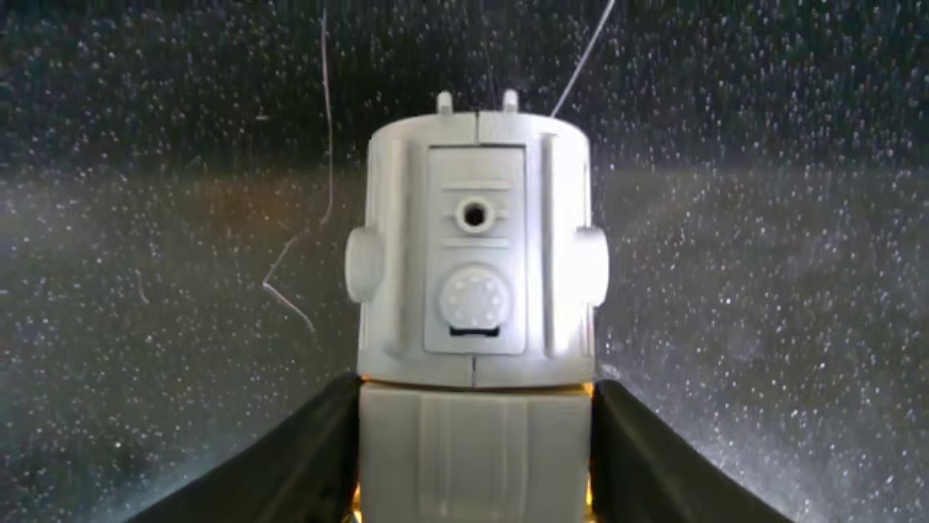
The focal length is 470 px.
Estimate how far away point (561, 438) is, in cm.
7.7
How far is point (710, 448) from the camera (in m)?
0.136
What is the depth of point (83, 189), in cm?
16.9
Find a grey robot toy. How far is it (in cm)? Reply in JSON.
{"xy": [475, 276], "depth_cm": 7.7}
